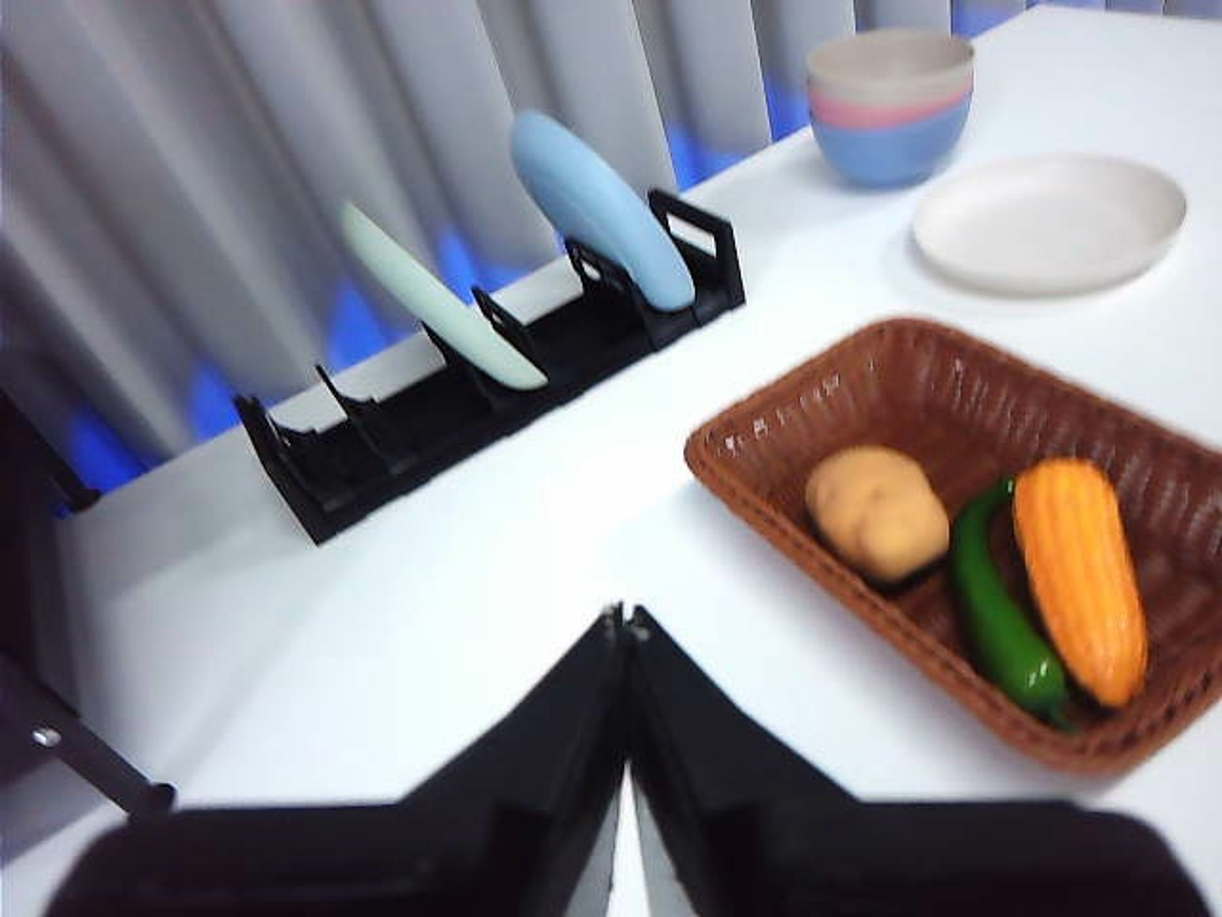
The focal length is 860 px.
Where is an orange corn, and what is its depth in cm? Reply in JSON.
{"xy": [1083, 579], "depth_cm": 39.8}
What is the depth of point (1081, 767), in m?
0.34
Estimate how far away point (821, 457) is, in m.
0.56
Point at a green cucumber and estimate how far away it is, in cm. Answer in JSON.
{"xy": [997, 616], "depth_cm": 41.0}
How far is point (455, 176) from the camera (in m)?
0.83
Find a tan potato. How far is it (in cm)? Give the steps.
Position in the image: (877, 509)
Edges: (839, 451), (913, 574)
Span in pixels = √((913 - 839)² + (574 - 451)²) = 144 px
Real span ≈ 8.0 cm
Depth = focal length · real span / span in pixels = 860 · 8.0 / 144 = 47.8 cm
